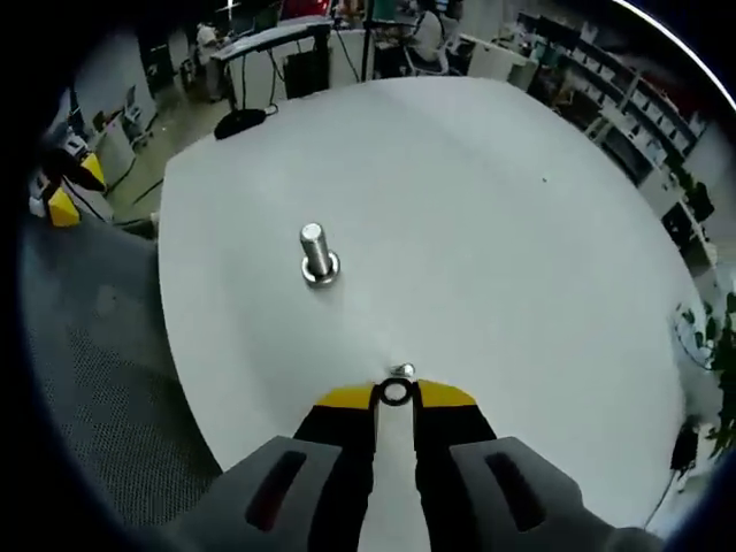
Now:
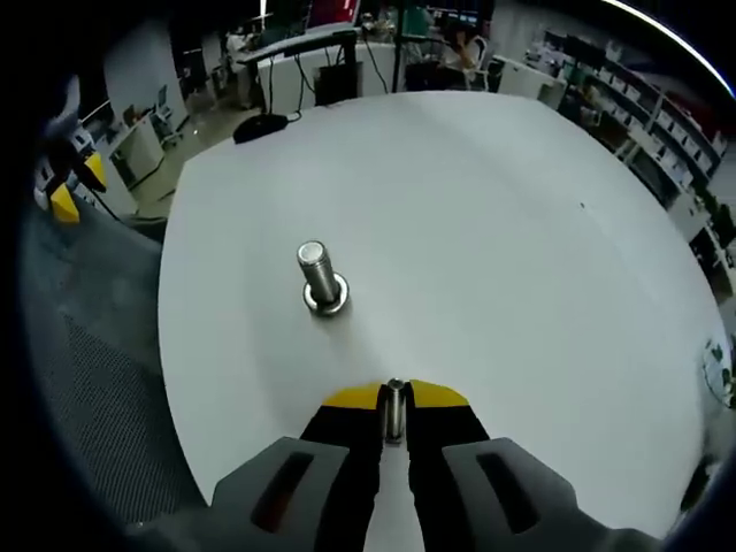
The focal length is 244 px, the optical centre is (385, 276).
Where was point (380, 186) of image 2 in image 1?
[358, 173]
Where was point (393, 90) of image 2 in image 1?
[363, 75]
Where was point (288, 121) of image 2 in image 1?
[265, 114]
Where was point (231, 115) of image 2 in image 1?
[201, 110]
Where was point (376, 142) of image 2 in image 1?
[352, 131]
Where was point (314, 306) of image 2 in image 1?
[311, 278]
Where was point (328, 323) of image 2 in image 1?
[322, 293]
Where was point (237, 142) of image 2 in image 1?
[218, 138]
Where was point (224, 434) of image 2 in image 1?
[239, 405]
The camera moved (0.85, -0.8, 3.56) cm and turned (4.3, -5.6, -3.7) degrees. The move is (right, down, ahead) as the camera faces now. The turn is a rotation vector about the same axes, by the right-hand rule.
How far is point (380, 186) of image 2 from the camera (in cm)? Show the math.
Match in image 1: (358, 173)
Lens distortion: too large to triangulate
Depth by eye ≈ 27.0 cm
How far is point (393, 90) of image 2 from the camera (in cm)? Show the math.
Match in image 1: (363, 75)
Lens distortion: too large to triangulate
Depth by eye ≈ 169.5 cm
